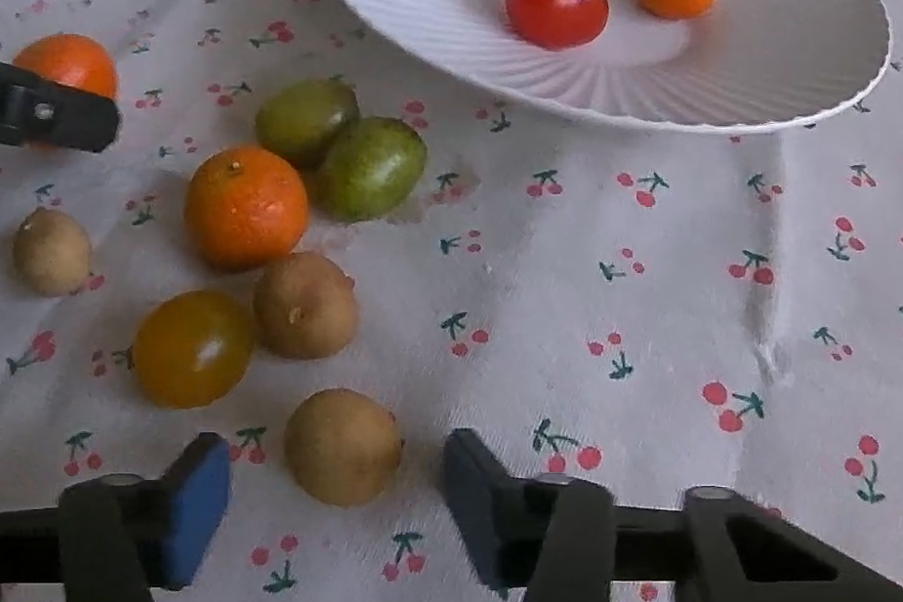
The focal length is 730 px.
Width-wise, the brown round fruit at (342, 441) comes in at three centimetres.
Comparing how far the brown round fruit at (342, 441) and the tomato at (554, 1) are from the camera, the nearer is the brown round fruit.
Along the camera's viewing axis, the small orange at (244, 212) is twenty centimetres out.
